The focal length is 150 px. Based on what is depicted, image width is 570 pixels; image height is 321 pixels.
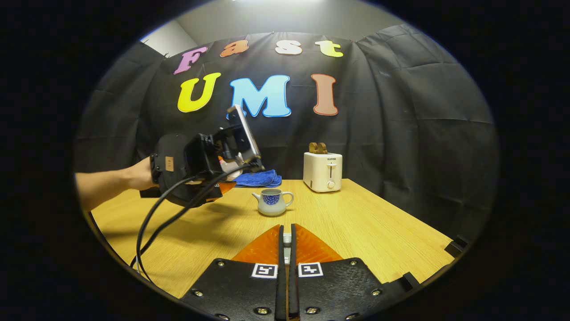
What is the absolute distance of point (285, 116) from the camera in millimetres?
720

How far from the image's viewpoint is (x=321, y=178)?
527 mm

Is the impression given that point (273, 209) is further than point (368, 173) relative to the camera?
No

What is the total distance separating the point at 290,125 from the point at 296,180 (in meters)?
0.338

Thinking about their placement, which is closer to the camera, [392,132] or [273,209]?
[273,209]

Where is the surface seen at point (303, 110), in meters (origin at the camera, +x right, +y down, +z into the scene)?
(0.094, -0.331, 0.722)

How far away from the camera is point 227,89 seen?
67.9 cm

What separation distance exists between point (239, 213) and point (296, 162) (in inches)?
18.54

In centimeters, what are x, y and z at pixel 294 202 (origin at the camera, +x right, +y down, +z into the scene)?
(2.9, 14.6, 46.0)

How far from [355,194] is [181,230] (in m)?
0.594

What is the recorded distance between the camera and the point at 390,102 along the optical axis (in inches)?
22.71

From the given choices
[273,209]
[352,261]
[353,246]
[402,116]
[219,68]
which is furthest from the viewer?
[219,68]

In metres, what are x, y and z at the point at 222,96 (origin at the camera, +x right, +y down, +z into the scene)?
(-0.365, -0.443, 0.682)

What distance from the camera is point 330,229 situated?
28.4 cm

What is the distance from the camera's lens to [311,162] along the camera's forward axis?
0.578 metres

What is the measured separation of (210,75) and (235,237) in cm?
98.6

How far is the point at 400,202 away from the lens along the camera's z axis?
541 millimetres

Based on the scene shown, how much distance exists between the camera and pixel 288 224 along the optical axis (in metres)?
0.314

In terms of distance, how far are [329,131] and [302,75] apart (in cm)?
42.4

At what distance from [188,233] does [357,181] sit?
0.824 m

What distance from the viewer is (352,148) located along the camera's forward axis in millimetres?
757

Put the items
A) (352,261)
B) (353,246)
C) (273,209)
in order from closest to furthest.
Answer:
1. (352,261)
2. (353,246)
3. (273,209)

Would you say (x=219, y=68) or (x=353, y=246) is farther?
(x=219, y=68)
